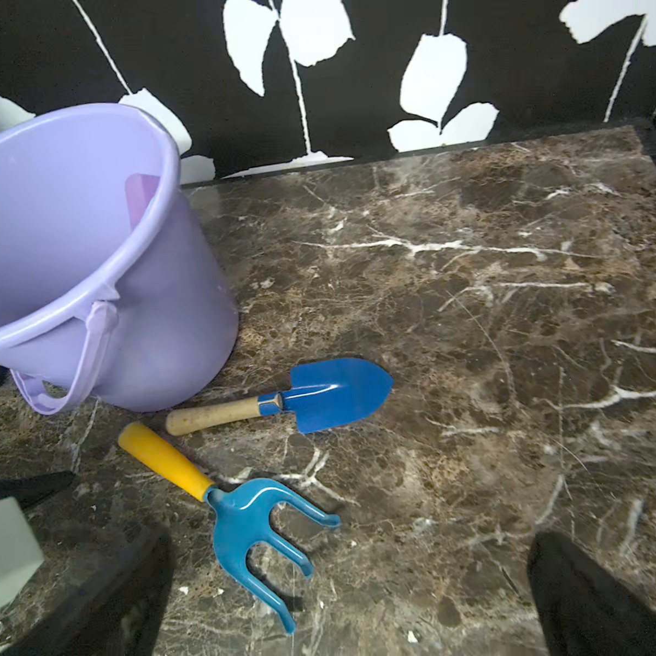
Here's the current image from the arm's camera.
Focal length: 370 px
1. Give the horizontal offset in the image from the fingertips to the lavender bucket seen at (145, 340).
5.9 in to the left
2. Is the gripper going to be short of the lavender bucket even after moving 4 in in the direction it points? (Y/N)
Y
3. Measured only along the gripper's pointing direction, how far away from the fingertips is the light-blue rake?
approx. 5.6 in
4. What's the lateral misalignment of the light-blue rake relative to the jaws?
3.3 in to the left
